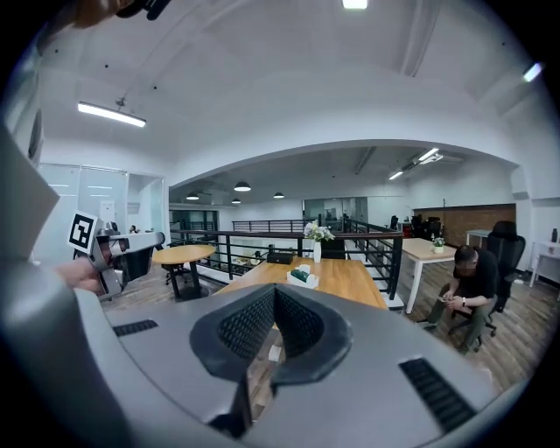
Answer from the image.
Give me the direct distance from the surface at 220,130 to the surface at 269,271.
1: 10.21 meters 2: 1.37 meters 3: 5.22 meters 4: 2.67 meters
4
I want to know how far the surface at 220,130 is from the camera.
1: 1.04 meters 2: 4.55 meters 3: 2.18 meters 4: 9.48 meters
3
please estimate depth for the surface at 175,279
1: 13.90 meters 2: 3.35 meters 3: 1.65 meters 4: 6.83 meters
3
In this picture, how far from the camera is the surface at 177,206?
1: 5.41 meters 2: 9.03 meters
1
